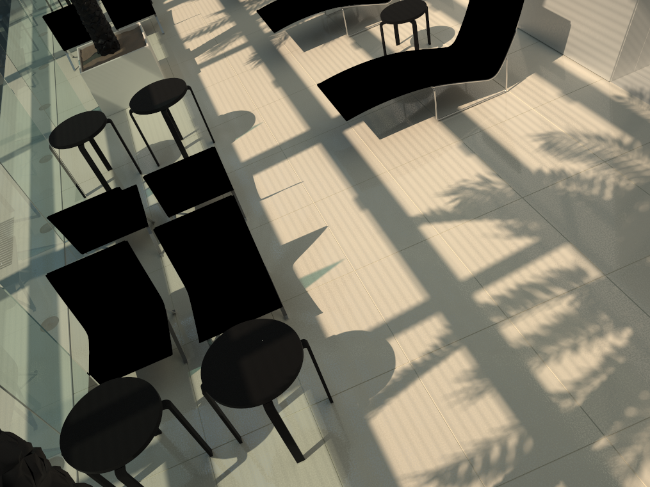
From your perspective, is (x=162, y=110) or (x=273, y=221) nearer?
(x=273, y=221)

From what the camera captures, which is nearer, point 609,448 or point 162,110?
point 609,448

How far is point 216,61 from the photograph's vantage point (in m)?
8.89

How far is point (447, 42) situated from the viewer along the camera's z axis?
757 centimetres

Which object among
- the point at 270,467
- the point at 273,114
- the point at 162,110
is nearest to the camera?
the point at 270,467

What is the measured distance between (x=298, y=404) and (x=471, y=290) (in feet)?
5.46

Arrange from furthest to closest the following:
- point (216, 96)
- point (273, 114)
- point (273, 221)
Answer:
point (216, 96) → point (273, 114) → point (273, 221)

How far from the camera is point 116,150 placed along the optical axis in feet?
25.2

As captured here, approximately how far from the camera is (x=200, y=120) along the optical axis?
7.69 metres

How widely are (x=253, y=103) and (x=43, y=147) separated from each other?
278 cm

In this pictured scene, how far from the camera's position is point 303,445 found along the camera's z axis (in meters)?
3.78

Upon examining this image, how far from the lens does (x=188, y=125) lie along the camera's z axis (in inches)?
303

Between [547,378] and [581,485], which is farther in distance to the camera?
[547,378]

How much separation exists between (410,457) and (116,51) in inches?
285

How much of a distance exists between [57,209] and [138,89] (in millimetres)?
2887

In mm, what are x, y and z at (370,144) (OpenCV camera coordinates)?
(493, -1048, 6348)

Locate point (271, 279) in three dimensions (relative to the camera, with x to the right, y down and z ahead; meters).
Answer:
(-0.46, 0.31, 4.78)

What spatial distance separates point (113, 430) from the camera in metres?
3.32

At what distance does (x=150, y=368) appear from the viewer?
15.3 feet

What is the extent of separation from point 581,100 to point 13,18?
269 inches

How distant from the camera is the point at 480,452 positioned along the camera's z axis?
11.3 ft

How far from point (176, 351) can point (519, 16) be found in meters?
4.61

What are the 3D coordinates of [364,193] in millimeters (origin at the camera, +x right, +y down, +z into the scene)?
(389, -481, 5744)
